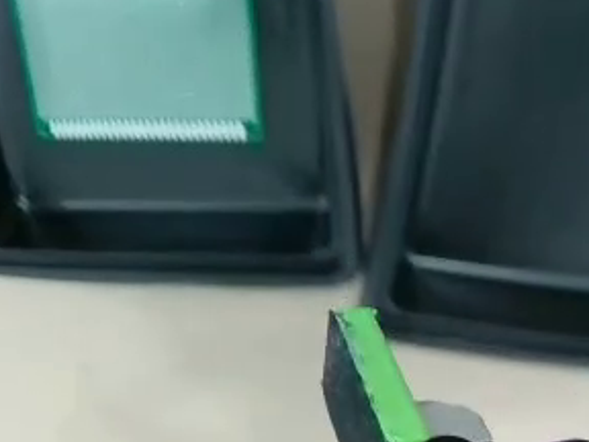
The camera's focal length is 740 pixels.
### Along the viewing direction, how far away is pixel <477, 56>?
Approximately 0.209 metres.

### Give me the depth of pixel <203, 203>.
Approximately 0.251 metres.

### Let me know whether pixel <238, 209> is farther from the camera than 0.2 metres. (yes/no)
Yes.

